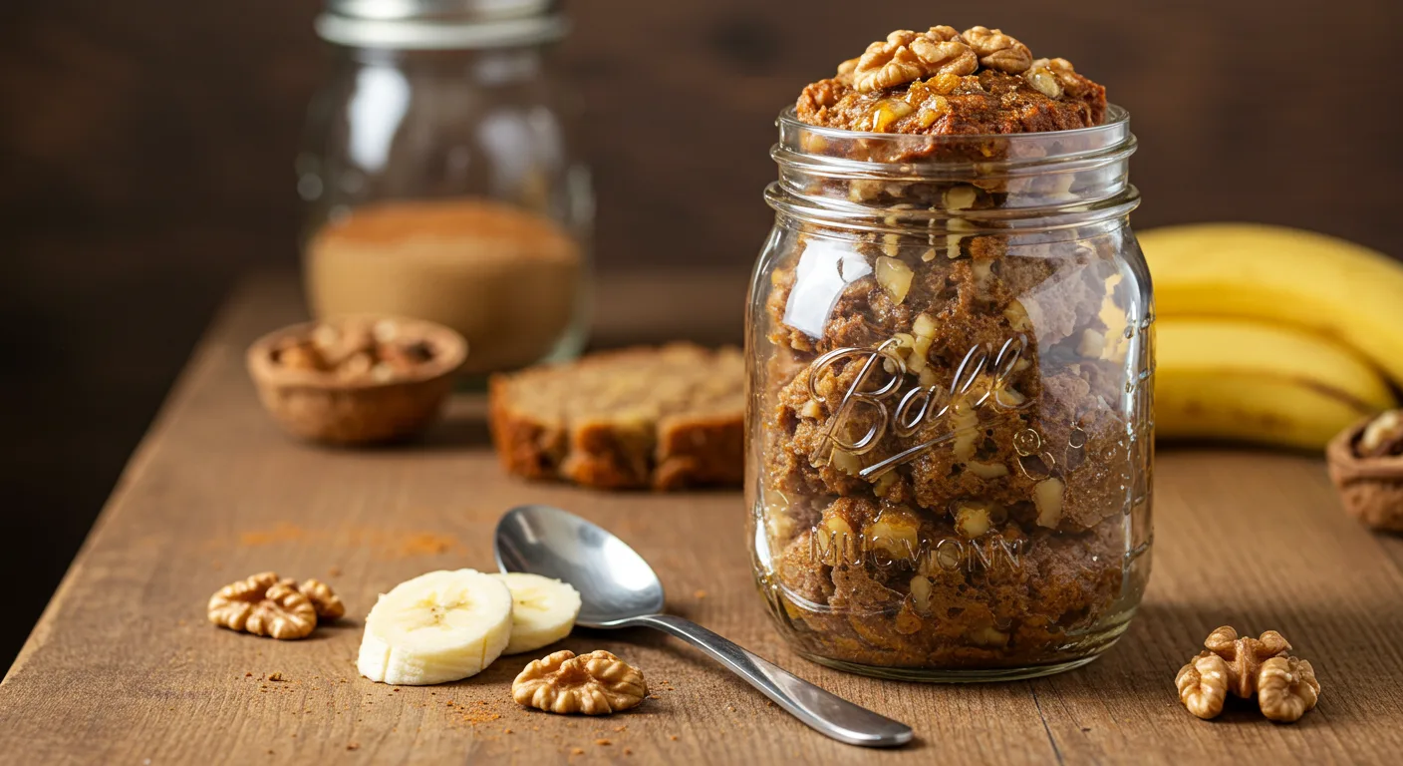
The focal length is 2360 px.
[request] the slice of banana bread at (625, 419) or the surface at (1008, 235) nearer to camera
[reply] the surface at (1008, 235)
[request] Please report the distance between the lens and the walnut half at (1248, 676).
[reply] 485 millimeters
[request] Which is farther from the spot the photo was taken from, the walnut in wooden bowl at (357, 375) or the banana bread in jar?
[reply] the walnut in wooden bowl
[request] How far do you reckon the walnut in wooden bowl at (357, 375) is from the metal spoon at (642, 604)?
[reply] 176 millimeters
[request] Looking at this photo, is the surface at (149, 655) farther from the camera than the surface at (223, 186)?
[reply] no
